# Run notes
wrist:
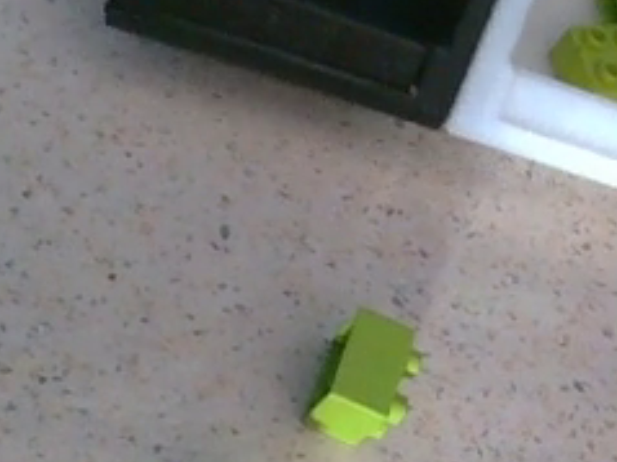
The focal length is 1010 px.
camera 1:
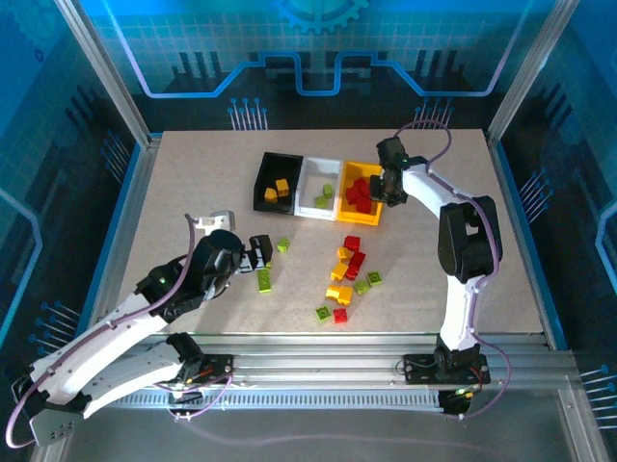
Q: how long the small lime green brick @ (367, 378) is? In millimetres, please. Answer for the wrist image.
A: 41 mm
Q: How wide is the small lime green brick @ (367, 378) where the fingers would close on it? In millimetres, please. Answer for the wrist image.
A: 25 mm
